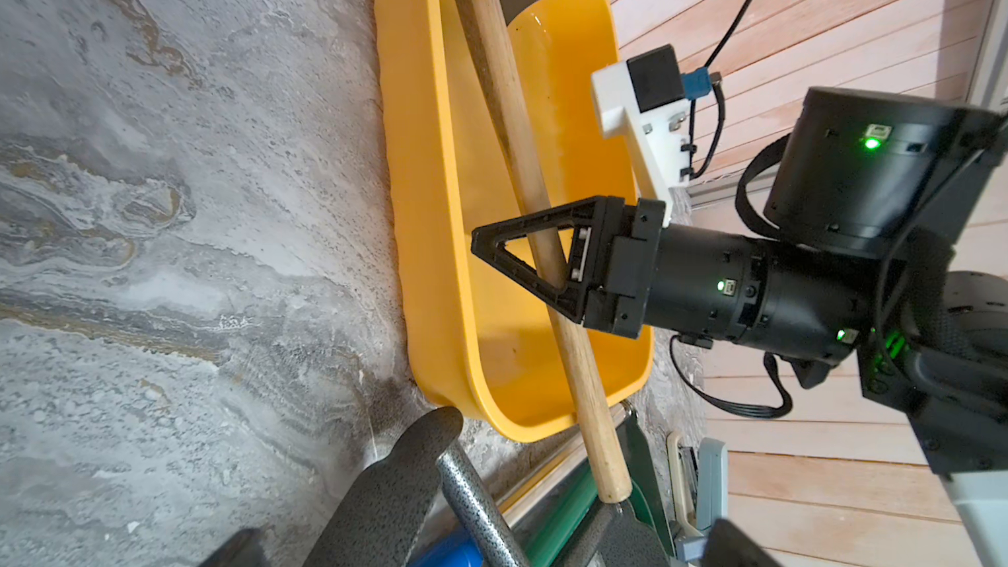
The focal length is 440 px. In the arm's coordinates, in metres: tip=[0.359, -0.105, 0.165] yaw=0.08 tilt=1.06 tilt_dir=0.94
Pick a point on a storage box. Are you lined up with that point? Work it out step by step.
Storage box: pixel (417, 157)
Spot straight below the gripper: (220, 478)
Offset right in the picture: about 0.064 m
Offset up in the picture: about 0.153 m
Picture right, in the arm's axes = (cos(yaw), sin(yaw)) = (cos(0.08), sin(0.08)) = (0.997, 0.080)
Picture up, in the arm's axes = (-sin(yaw), cos(yaw)) = (-0.080, 0.997)
Move = offset right * picture right + offset up * picture up = 0.064 * (0.997, 0.080) + 0.153 * (-0.080, 0.997) = (0.052, 0.158) m
New position = tip + move = (0.359, -0.105) + (0.052, 0.158) = (0.411, 0.053) m
Distance to move = sqrt(0.052^2 + 0.158^2) = 0.166 m
Lined up (within 0.02 m)? 0.166 >= 0.02, so no
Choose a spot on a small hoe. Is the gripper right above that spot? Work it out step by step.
Small hoe: pixel (495, 69)
Spot straight below the gripper: (220, 478)
Offset right in the picture: about 0.092 m
Offset up in the picture: about 0.205 m
Picture right, in the arm's axes = (cos(yaw), sin(yaw)) = (cos(0.08), sin(0.08)) = (0.997, 0.080)
Picture up, in the arm's axes = (-sin(yaw), cos(yaw)) = (-0.080, 0.997)
Move = offset right * picture right + offset up * picture up = 0.092 * (0.997, 0.080) + 0.205 * (-0.080, 0.997) = (0.075, 0.212) m
New position = tip + move = (0.359, -0.105) + (0.075, 0.212) = (0.434, 0.107) m
Distance to move = sqrt(0.075^2 + 0.212^2) = 0.225 m
Lined up (within 0.02 m)? 0.225 >= 0.02, so no
